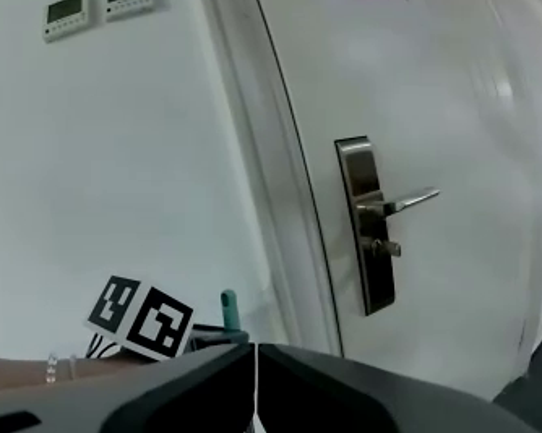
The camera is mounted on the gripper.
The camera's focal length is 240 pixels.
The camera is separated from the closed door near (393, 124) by 43.7 cm.
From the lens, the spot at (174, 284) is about 34.8 cm away.
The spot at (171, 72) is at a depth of 32.6 cm.
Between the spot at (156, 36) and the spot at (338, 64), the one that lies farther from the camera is the spot at (338, 64).
